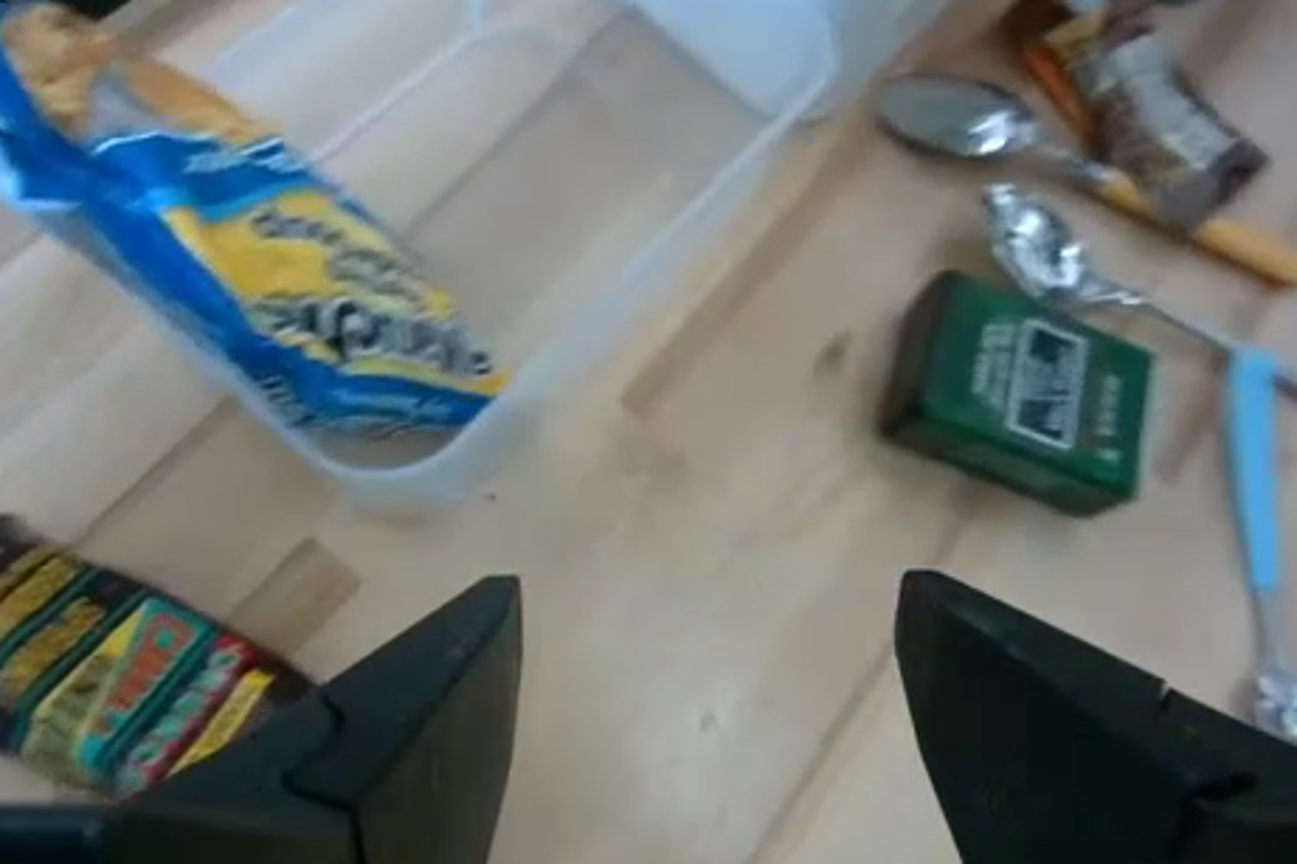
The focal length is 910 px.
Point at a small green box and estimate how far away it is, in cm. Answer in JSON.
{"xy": [1019, 384], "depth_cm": 30.0}
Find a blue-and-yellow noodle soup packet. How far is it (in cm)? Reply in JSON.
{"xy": [161, 178], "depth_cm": 17.8}
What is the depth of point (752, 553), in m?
0.30
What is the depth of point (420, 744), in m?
0.07
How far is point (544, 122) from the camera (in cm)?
33.9
